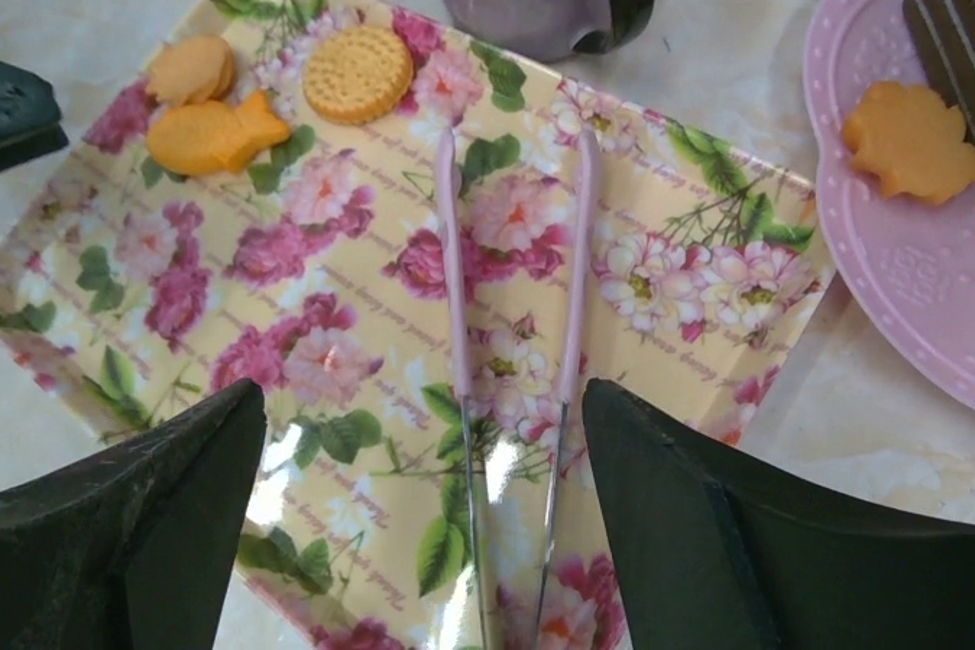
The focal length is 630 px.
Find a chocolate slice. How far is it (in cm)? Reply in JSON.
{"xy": [948, 5], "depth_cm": 20.1}
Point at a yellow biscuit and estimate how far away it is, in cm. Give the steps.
Pixel: (360, 67)
Edges: (306, 101), (407, 50)
Apparent span = √((407 − 306)² + (101 − 50)²) = 113 px
Actual span ≈ 4.8 cm
Distance from the camera = focal length × actual span ÷ apparent span = 630 × 4.8 ÷ 113 = 26.8 cm
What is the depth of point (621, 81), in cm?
24.8
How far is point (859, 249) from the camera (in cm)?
19.0
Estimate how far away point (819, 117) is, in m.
0.207
